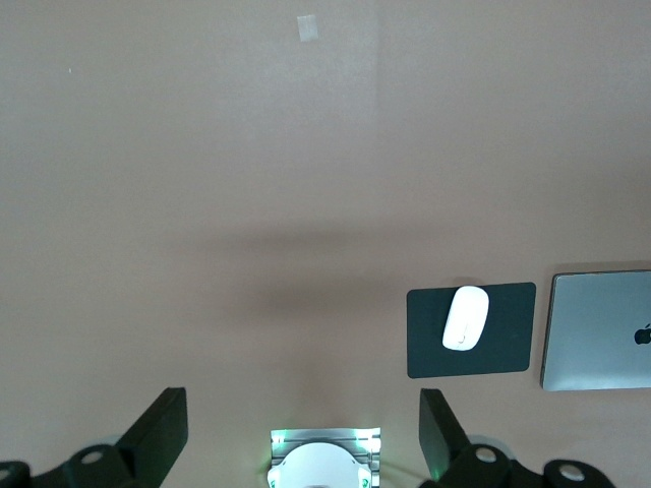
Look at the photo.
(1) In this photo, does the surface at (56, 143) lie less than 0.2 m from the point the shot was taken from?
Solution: No.
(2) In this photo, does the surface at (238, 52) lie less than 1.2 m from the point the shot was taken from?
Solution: Yes.
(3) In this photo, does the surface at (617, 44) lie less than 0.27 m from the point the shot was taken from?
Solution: No.
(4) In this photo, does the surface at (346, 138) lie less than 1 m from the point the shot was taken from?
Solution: Yes.
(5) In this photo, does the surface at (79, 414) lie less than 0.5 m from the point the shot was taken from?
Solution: No.
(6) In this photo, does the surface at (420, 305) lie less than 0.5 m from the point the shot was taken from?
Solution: No.
